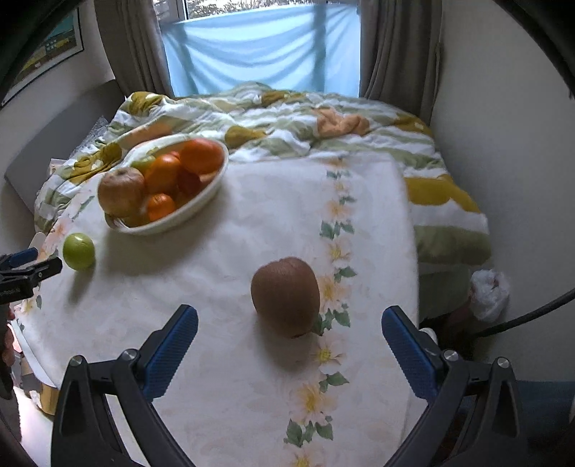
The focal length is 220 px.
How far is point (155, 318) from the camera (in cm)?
18.2
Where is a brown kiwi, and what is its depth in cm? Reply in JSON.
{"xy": [285, 295], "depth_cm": 15.6}
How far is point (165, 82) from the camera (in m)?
1.030
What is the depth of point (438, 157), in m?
0.592
